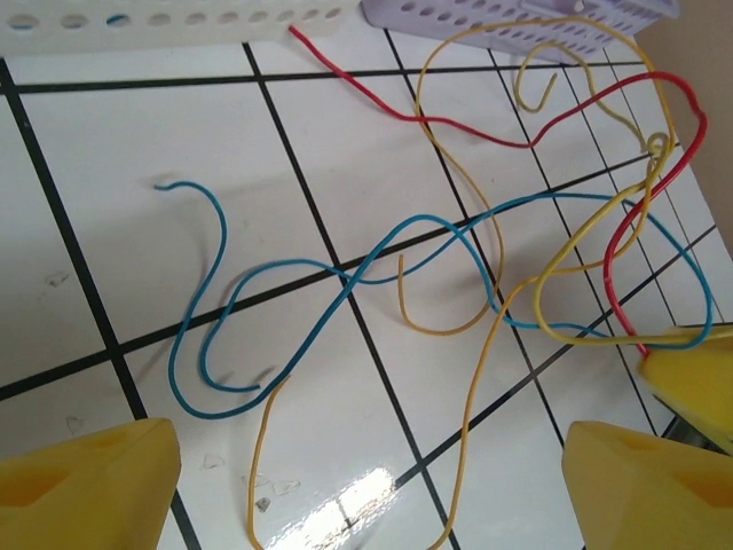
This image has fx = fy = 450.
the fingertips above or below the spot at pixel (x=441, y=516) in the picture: above
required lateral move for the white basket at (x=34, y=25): left
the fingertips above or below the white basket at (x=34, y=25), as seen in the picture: below
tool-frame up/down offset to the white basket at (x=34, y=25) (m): 0.08 up
